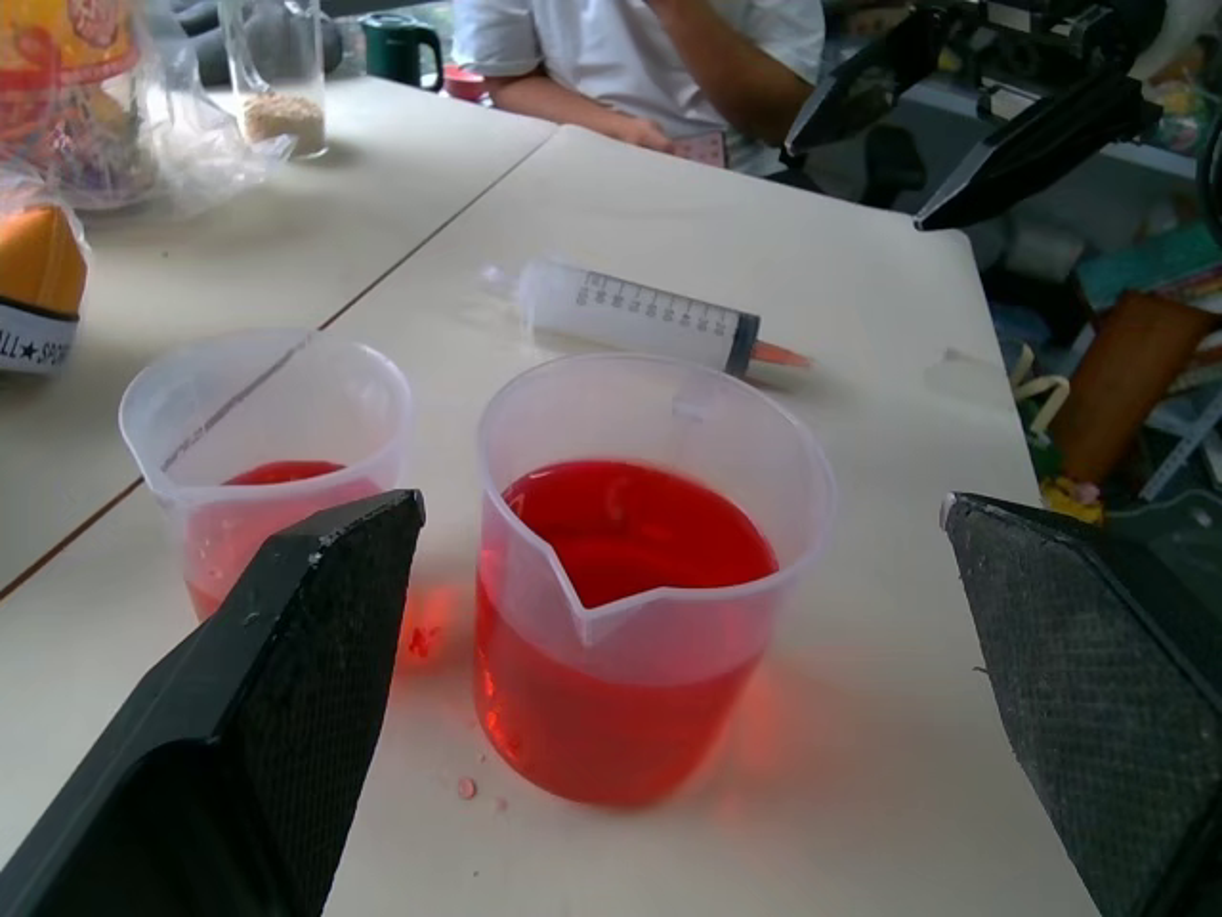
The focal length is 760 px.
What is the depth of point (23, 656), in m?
0.23
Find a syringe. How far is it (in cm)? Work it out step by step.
Position in the image: (640, 316)
Edge pixels: (514, 288), (779, 346)
Size in pixels = sqrt((779 - 514)**2 + (346 - 288)**2) = 271 px
Physical size ~ 15.4 cm
Depth = focal length * physical size / size in pixels = 760 * 15.4 / 271 = 43.2 cm
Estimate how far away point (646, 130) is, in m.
0.95
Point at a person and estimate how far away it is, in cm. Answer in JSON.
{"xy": [632, 56], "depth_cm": 94.8}
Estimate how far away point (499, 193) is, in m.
0.57
